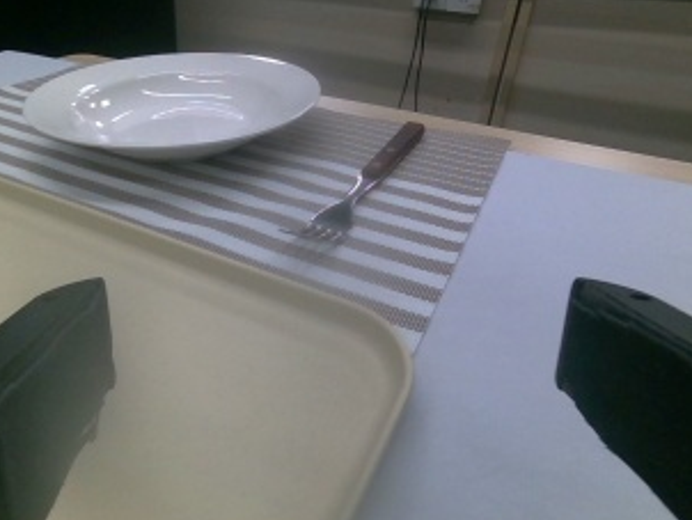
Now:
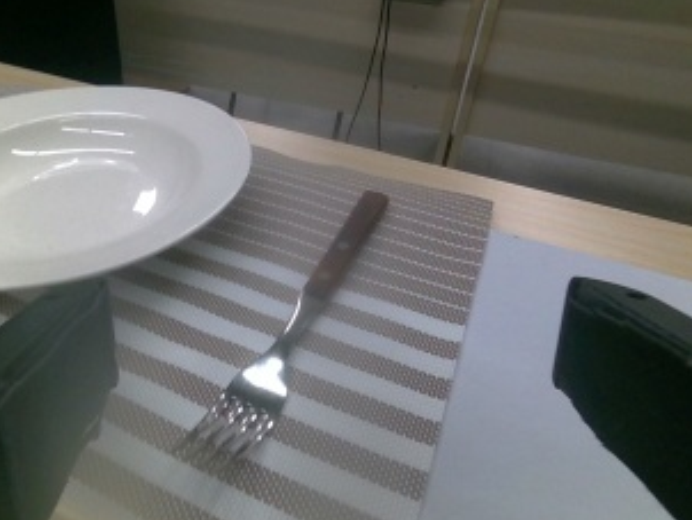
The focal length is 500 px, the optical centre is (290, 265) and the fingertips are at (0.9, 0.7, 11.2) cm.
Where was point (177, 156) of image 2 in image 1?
[261, 99]
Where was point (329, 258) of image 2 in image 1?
[379, 156]
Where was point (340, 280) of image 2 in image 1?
[388, 172]
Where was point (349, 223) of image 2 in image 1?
[394, 139]
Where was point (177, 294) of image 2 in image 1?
[265, 177]
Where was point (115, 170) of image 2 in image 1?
[215, 107]
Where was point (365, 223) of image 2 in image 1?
[408, 138]
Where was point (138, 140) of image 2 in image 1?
[233, 88]
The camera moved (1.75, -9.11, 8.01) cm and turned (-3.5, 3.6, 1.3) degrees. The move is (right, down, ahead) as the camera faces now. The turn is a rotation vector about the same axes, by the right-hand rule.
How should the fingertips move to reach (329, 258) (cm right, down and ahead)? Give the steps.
Match in image 1: (379, 156)
Lens distortion: small
With the camera's turn undone = (379, 156) rotated by (3.5, -3.6, -1.3) degrees = (345, 123)
Disparity in y = 123 - 258 = -135 px
Pixels from centre = 123 - 265 = -142 px
Depth = (focal length × move down - pixels from centre × move ahead) / disparity = (500 × (-9.11) - (-142) × 8.01) / (-135) = (-4555 - (-1137.42)) / (-135) = -3417.58 / (-135) = 25.3 cm
Right of the camera = (x - centre x) × depth / focal length = (329 - 290) × 25.3 / 500 = 2.0 cm
Down from the camera = (y - centre y) × depth / focal length = (258 - 265) × 25.3 / 500 = -0.4 cm
Offset = (right, down, depth) - fingertips = (2.0, -0.4, 25.3) - (0.9, 0.7, 11.2) = (1.1, -1.1, 14.1) cm
Would the fingertips close on that exact spot? no
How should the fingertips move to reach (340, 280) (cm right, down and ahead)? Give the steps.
Match in image 1: (388, 172)
Lens distortion: small
With the camera's turn undone = (388, 172) rotated by (3.5, -3.6, -1.3) degrees = (354, 139)
Disparity in y = 139 - 280 = -141 px
Pixels from centre = 139 - 265 = -126 px
Depth = (focal length × move down - pixels from centre × move ahead) / disparity = (500 × (-9.11) - (-126) × 8.01) / (-141) = (-4555 - (-1009.26)) / (-141) = -3545.74 / (-141) = 25.1 cm
Right of the camera = (x - centre x) × depth / focal length = (340 - 290) × 25.1 / 500 = 2.5 cm
Down from the camera = (y - centre y) × depth / focal length = (280 - 265) × 25.1 / 500 = 0.8 cm
Offset = (right, down, depth) - fingertips = (2.5, 0.8, 25.1) - (0.9, 0.7, 11.2) = (1.6, 0.1, 13.9) cm
Would the fingertips close on that exact spot? no
